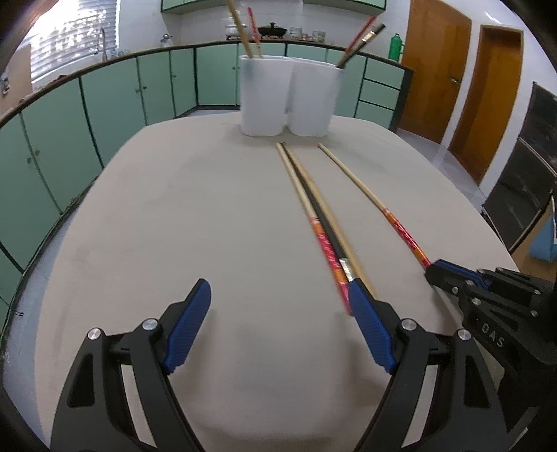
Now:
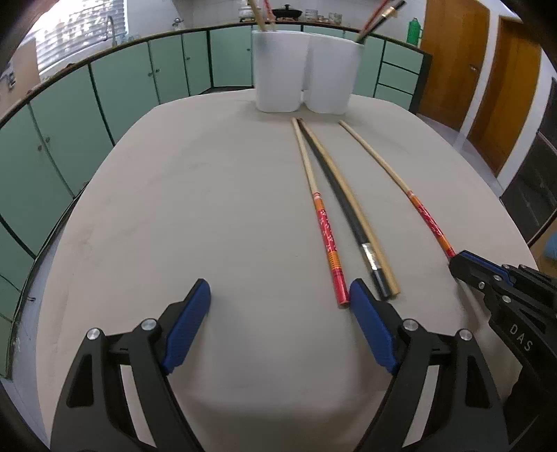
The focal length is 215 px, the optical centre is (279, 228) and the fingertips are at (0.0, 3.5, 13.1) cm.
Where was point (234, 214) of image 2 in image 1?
[228, 233]
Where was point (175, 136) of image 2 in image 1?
[168, 159]
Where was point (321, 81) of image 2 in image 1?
[304, 105]
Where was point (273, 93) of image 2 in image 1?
[258, 117]
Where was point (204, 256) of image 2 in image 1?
[202, 270]
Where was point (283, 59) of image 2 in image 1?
[268, 84]
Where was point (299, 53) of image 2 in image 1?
[283, 78]
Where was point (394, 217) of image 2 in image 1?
[370, 233]
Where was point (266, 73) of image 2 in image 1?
[252, 98]
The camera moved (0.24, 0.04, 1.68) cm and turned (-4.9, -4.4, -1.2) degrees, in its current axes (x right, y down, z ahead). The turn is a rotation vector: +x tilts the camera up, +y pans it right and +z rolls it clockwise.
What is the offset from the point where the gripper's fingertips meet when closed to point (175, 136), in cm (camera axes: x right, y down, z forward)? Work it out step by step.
Match in image 1: (168, 159)
Lens distortion: too large to triangulate
Depth by eye ≈ 22.8 cm
Right of the camera ≈ -13.1 cm
Down from the camera ≈ -11.5 cm
From the fingertips = (right, down, depth) - fingertips = (-13.1, -11.5, 22.8) - (0.0, 3.5, 13.1) = (-13.1, -15.0, 9.7) cm
If I closed now, would that point be between the fingertips? no
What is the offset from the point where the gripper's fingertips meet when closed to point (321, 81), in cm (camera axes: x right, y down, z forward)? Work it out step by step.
Match in image 1: (304, 105)
Lens distortion: too large to triangulate
Depth by eye ≈ 23.6 cm
Right of the camera ≈ 5.6 cm
Down from the camera ≈ -19.7 cm
From the fingertips = (right, down, depth) - fingertips = (5.6, -19.7, 23.6) - (0.0, 3.5, 13.1) = (5.6, -23.2, 10.5) cm
If I closed now, would that point be between the fingertips? no
